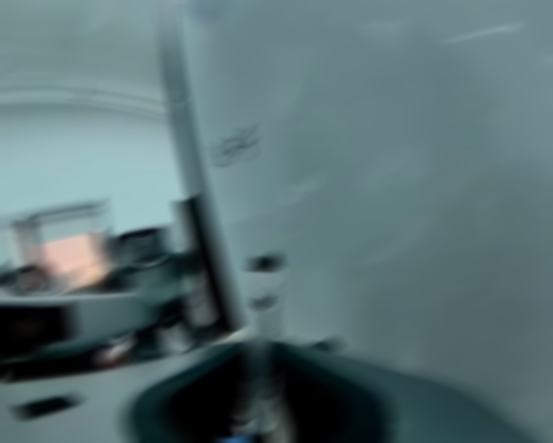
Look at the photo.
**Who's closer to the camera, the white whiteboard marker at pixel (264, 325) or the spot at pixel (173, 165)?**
The white whiteboard marker at pixel (264, 325)

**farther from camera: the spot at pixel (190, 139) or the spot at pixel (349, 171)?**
The spot at pixel (190, 139)

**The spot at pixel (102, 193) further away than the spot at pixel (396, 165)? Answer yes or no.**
Yes

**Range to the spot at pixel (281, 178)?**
Around 148 mm

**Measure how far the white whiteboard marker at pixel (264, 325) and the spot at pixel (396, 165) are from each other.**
Around 115 mm

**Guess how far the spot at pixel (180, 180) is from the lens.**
Around 2382 mm

